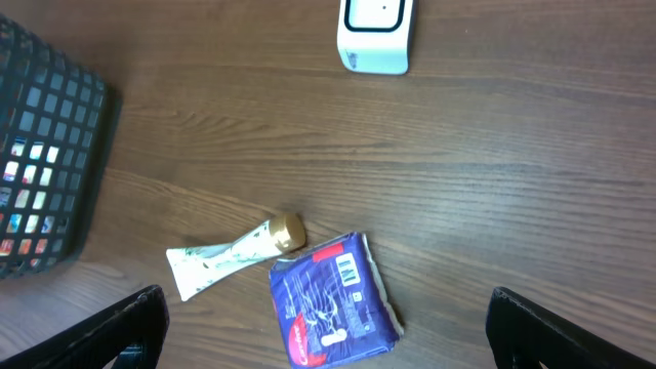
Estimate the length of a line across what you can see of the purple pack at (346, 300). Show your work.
Actual size ≈ 12.5 cm
Endpoints: (280, 326), (383, 286)
Apparent size = sqrt((383 - 280)^2 + (326 - 286)^2) = 110 px
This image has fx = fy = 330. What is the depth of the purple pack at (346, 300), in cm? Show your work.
Depth = focal length * actual size / apparent size = 330 * 12.5 / 110 = 37.5 cm
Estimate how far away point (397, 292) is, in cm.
39.7
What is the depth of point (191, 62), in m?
0.581
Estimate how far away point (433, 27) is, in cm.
44.1
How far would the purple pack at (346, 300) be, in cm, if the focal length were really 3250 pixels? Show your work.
Depth = focal length * actual size / apparent size = 3250 * 12.5 / 110 = 369.3 cm
